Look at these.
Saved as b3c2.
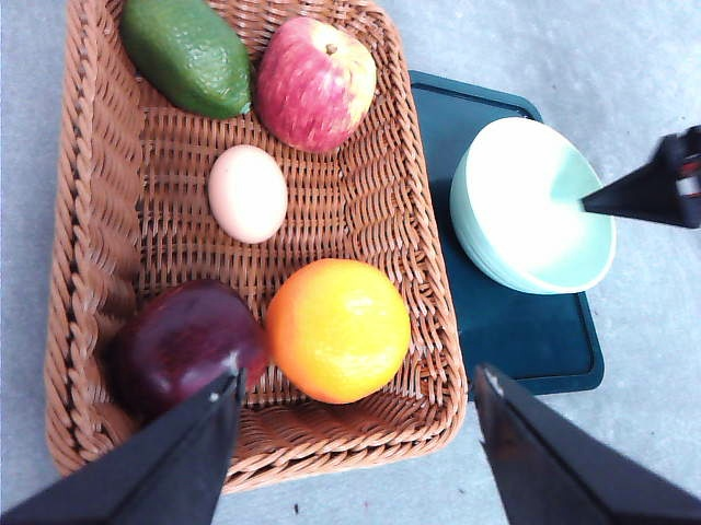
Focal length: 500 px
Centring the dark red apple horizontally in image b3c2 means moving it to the right.
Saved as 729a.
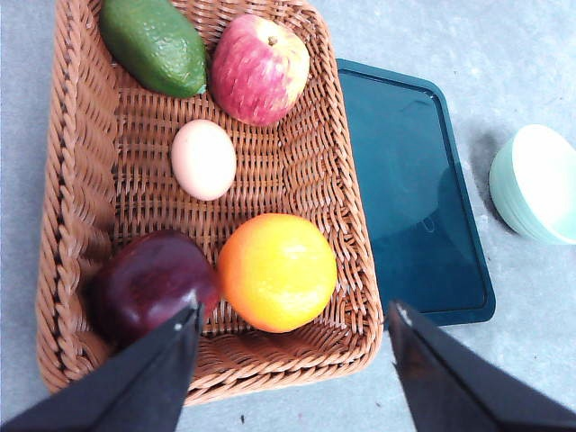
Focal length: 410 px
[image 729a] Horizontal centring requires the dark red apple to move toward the right.
